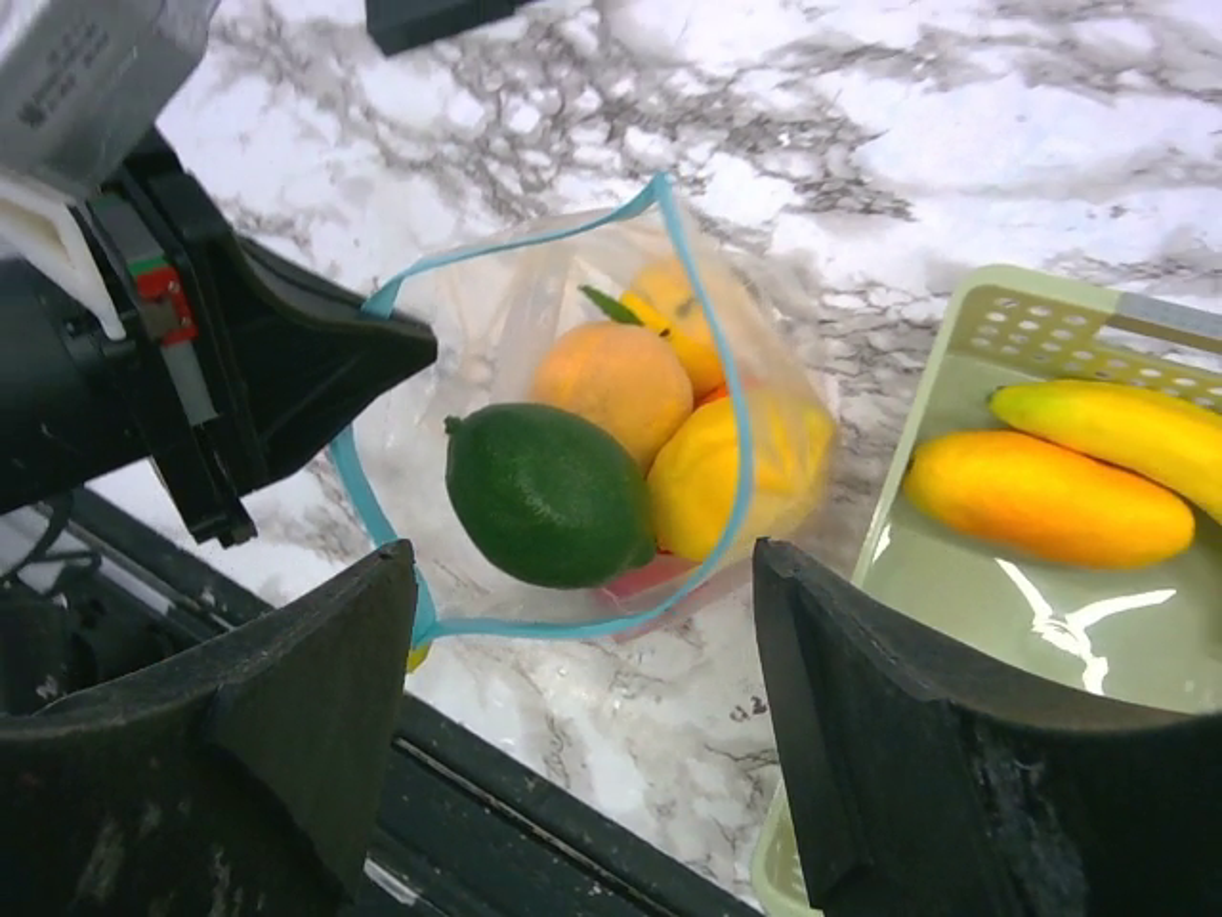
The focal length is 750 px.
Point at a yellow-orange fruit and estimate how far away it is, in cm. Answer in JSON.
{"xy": [1012, 488], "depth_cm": 33.0}
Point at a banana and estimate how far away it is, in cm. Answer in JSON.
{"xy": [1165, 438], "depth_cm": 31.5}
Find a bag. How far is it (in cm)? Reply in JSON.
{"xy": [774, 438], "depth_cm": 29.0}
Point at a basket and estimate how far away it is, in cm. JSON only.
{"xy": [1020, 325], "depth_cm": 35.1}
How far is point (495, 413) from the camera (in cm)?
28.2
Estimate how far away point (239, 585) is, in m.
0.490
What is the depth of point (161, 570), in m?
0.506
